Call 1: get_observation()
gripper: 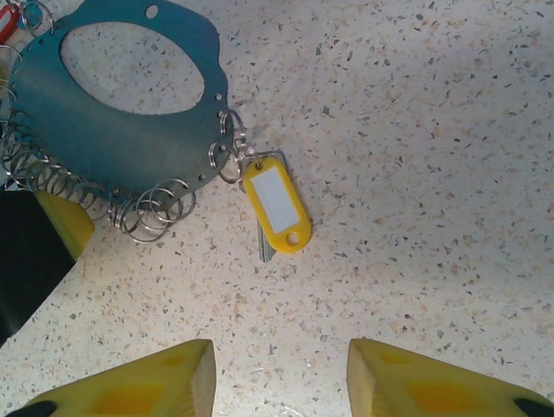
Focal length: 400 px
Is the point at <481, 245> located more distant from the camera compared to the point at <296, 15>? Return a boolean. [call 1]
False

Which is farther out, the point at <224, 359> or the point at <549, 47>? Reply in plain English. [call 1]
Between the point at <224, 359> and the point at <549, 47>, the object deeper in the scene is the point at <224, 359>.

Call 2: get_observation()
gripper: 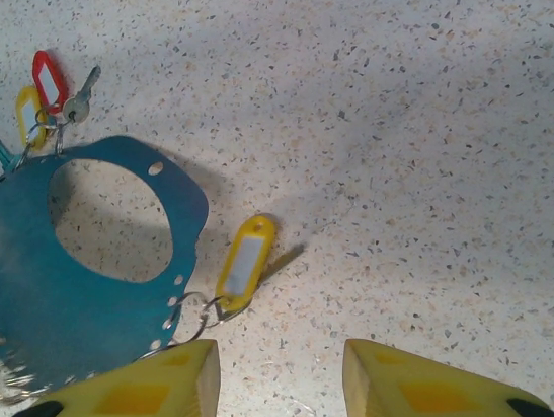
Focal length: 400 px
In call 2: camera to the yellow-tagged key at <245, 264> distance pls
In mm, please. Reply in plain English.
Looking through the camera, the yellow-tagged key at <245, 264> is about 195mm away.

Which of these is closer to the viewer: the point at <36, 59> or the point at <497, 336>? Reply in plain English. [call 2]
In the comparison between the point at <36, 59> and the point at <497, 336>, the closer to the camera is the point at <497, 336>.

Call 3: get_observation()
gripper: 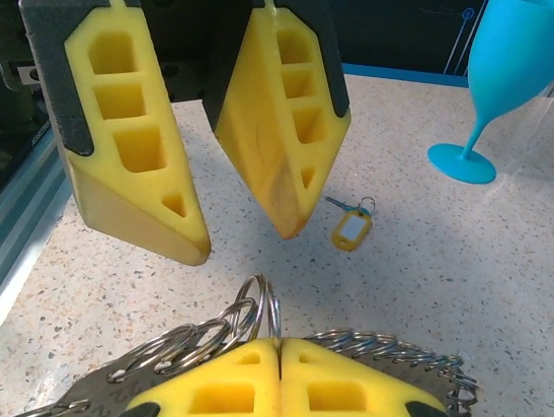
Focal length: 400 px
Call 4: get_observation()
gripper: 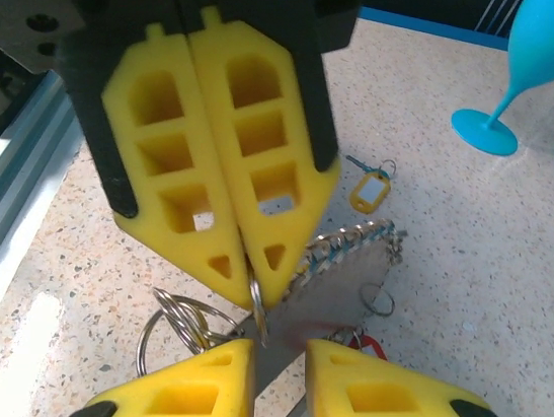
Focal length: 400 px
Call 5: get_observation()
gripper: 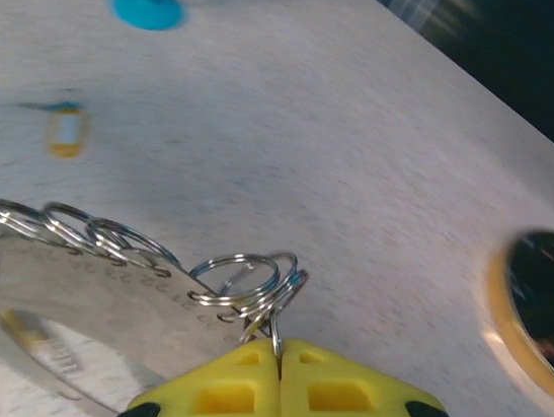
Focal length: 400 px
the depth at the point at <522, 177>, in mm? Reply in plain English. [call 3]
The distance from the camera to the point at <522, 177> is 433mm.

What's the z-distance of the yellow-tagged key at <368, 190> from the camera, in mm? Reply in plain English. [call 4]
Looking through the camera, the yellow-tagged key at <368, 190> is about 324mm away.

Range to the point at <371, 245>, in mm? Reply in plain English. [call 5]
The point at <371, 245> lies at roughly 326mm from the camera.

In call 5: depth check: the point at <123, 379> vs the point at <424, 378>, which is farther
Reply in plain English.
When the point at <123, 379> and the point at <424, 378> are compared by camera distance, the farther is the point at <424, 378>.

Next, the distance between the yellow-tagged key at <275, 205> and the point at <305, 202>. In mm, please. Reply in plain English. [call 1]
The segment joining the yellow-tagged key at <275, 205> and the point at <305, 202> has a length of 14mm.

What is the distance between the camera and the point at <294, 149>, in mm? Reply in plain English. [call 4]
The point at <294, 149> sits 87mm from the camera.

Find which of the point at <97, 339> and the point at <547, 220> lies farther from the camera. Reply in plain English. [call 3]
In terms of distance to the camera, between the point at <97, 339> and the point at <547, 220> the larger belongs to the point at <547, 220>.

